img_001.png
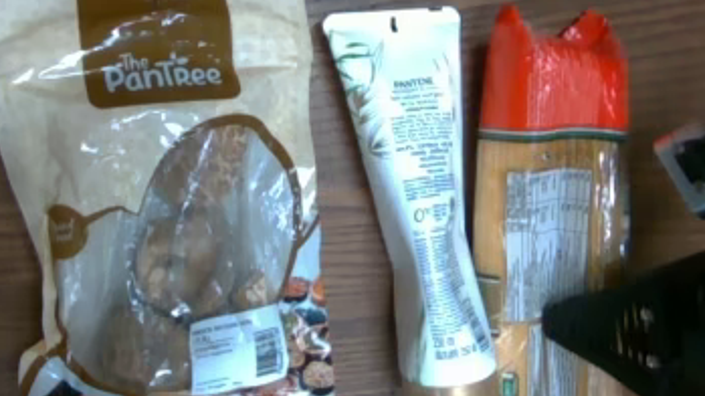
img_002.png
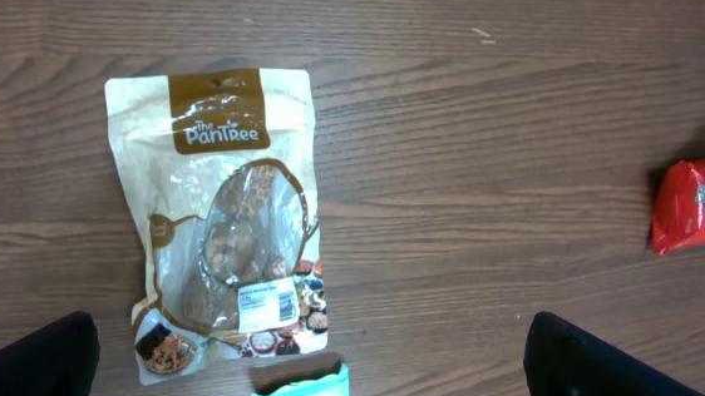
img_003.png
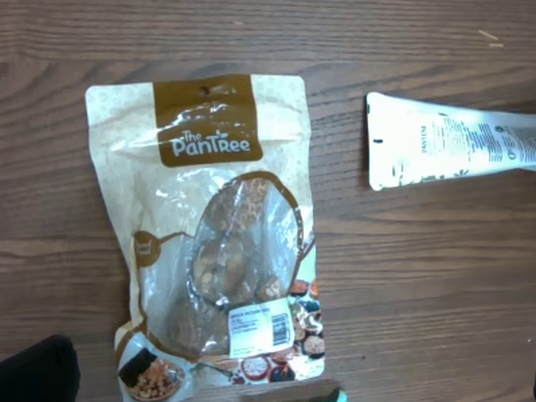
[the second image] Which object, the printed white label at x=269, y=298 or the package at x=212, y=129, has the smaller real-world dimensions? printed white label
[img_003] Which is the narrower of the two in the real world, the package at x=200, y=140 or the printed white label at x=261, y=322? printed white label
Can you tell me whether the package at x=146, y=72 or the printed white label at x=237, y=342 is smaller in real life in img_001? printed white label
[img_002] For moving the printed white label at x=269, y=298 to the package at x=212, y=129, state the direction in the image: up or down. up
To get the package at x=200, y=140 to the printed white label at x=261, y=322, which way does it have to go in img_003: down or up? down
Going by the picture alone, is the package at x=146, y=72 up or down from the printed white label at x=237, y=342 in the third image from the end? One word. up
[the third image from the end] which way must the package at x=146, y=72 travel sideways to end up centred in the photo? right
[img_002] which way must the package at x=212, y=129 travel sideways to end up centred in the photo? right
